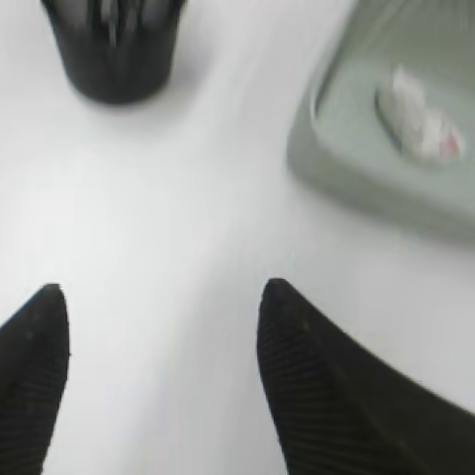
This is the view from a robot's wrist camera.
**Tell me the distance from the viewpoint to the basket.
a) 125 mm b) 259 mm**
b)

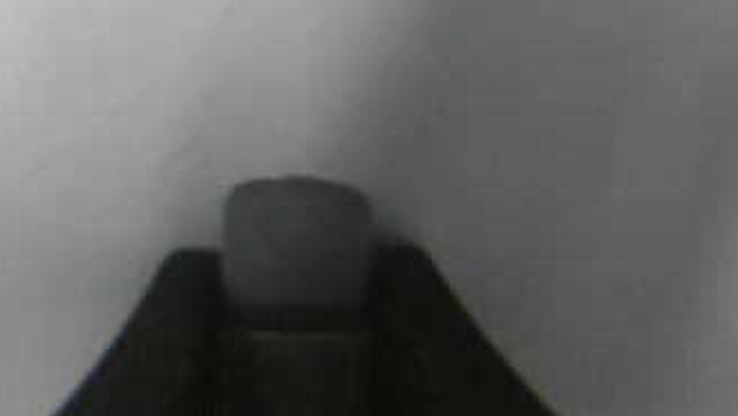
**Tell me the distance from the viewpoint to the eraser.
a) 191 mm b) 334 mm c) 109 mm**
c)

